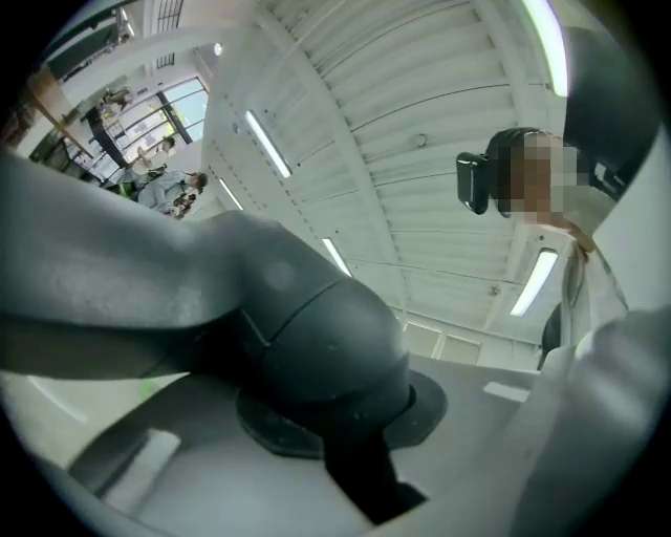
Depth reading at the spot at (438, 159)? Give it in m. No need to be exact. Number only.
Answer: 1.2
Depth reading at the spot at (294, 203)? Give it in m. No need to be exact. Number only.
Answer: 3.3
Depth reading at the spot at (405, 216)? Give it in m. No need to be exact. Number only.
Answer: 1.9
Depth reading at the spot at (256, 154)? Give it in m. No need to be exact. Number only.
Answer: 2.7
